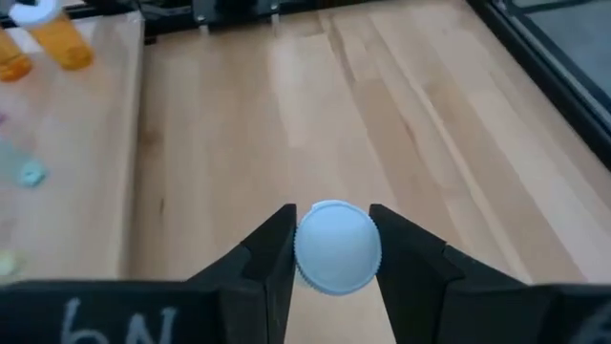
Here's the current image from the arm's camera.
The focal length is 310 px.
How wide do my fingers need to spread to hold the white cap near (338, 245)? (in mm) Leave out the unit.
26
What depth would a depth sensor at the camera report for the bottle near (43, 19)? (in mm) Leave out the unit.
312
distance from the bottle near (43, 19) to the white cap near (338, 245)? (in mm) Leave out the unit.
396
Tell me how far into the scene the white cap near (338, 245) sits, measured from the camera. (in mm) Leave out the unit.
88
